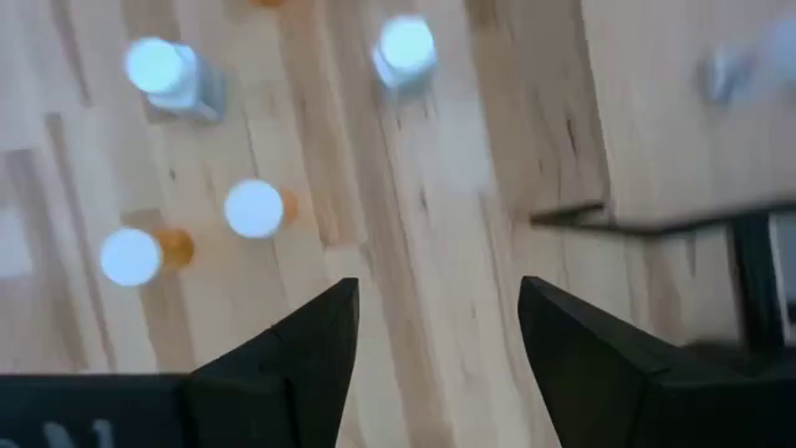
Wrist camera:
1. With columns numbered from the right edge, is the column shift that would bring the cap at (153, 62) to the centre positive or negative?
negative
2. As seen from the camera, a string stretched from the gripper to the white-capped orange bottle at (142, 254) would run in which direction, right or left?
left
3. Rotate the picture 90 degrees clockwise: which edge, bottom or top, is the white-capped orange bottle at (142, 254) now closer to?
top
